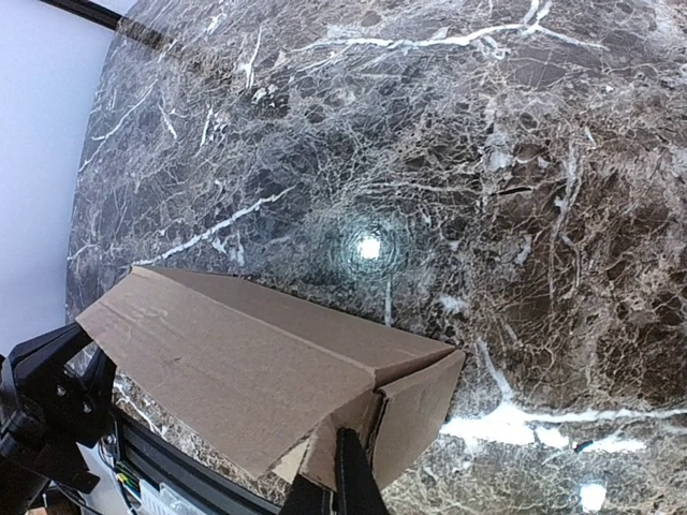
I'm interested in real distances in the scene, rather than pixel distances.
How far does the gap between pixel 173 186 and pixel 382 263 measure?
24.3 cm

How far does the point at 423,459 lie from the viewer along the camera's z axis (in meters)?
0.184

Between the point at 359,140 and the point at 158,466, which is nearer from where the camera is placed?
the point at 359,140

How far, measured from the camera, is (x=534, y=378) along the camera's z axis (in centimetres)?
15.8

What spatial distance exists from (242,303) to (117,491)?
1.593 feet

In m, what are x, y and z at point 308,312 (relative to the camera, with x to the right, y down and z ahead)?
(-0.013, 0.028, 0.191)

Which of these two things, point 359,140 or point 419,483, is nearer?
point 419,483

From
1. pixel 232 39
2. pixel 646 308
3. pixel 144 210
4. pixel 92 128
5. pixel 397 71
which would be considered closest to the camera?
pixel 646 308

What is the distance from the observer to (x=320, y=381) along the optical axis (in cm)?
11.0

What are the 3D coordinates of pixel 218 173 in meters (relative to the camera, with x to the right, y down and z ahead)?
(-0.099, -0.074, 0.302)

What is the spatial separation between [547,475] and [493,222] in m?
0.138

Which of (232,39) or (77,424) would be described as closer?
(77,424)

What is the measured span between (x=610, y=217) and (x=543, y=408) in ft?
0.328

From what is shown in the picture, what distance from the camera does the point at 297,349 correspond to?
125 millimetres

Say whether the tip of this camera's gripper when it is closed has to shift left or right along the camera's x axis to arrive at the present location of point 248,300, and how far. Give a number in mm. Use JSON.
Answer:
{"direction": "left", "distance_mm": 44}

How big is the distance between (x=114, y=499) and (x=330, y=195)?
1.840ft

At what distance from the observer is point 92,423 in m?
0.174

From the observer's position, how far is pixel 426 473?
0.182m

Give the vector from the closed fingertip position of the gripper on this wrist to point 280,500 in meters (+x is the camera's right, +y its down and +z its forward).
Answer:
(-0.041, 0.132, 0.143)

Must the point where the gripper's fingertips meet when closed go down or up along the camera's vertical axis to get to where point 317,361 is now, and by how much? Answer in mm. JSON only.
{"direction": "up", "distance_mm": 18}

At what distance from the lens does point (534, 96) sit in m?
0.166

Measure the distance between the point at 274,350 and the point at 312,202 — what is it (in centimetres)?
13.6

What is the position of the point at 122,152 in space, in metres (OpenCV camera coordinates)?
(-0.287, -0.144, 0.432)

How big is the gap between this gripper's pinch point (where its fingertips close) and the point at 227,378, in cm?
4.5

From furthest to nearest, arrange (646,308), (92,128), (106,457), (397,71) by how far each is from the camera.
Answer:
(92,128) > (106,457) > (397,71) > (646,308)

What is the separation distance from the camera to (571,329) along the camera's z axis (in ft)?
0.494

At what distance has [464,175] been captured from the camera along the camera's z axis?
0.616ft
